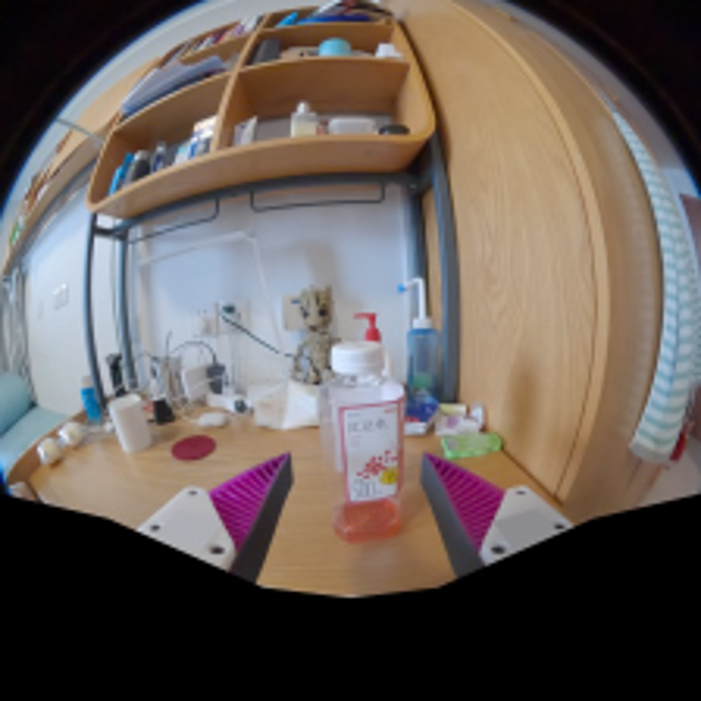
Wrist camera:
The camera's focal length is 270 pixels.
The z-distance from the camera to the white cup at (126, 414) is 13.1 inches.
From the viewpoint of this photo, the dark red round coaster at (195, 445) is 15.6 inches away.
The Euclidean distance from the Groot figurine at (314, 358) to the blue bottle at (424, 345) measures 9.4 inches.
